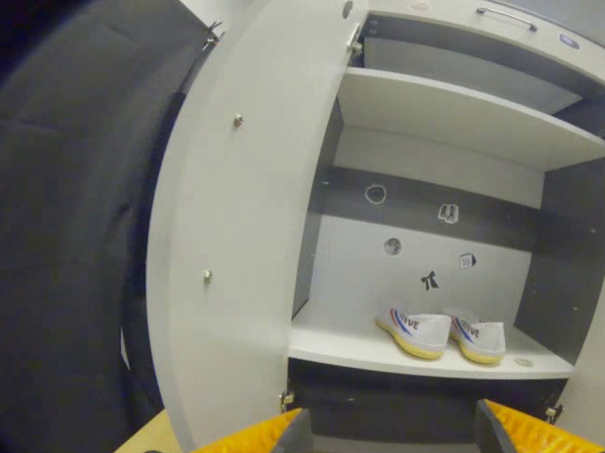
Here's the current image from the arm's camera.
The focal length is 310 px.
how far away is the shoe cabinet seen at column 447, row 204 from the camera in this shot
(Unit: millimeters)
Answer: 606 millimeters, roughly.
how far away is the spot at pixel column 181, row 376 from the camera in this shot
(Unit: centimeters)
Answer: 14.1 centimeters, roughly.
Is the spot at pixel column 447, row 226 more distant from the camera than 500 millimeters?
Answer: yes
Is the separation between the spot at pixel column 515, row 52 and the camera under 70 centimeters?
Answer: yes
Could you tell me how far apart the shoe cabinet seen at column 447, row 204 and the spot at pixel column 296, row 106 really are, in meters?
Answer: 0.480 meters or so.
